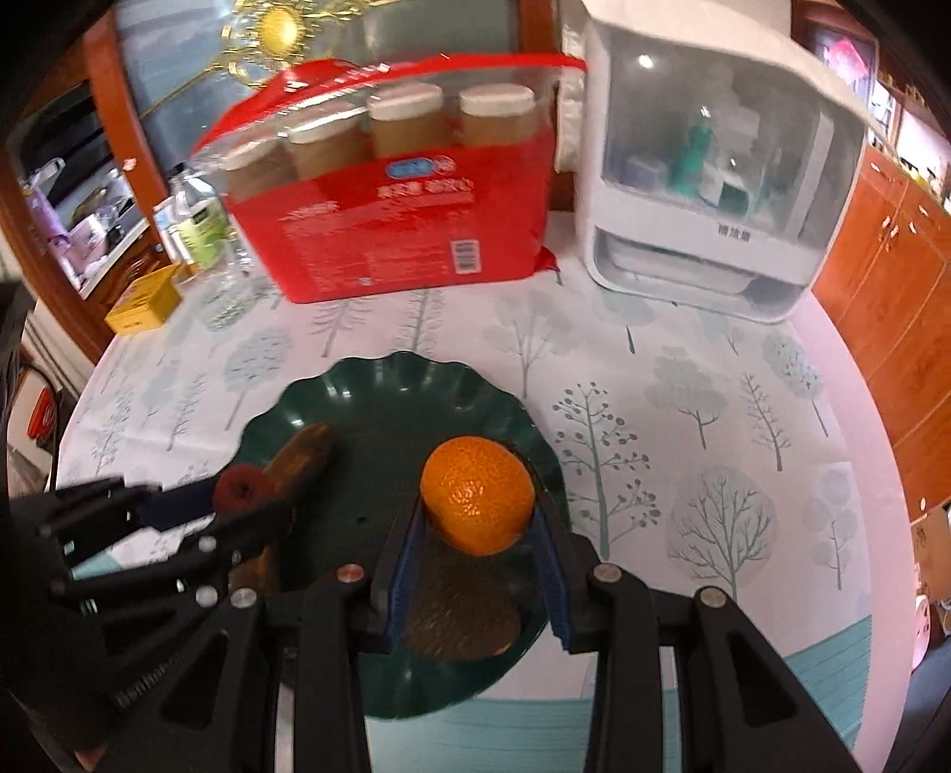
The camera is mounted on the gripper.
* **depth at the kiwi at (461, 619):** 0.138 metres.
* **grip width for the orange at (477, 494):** 0.035 metres.
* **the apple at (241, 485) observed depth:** 0.130 metres.
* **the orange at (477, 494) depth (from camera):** 0.106 metres.
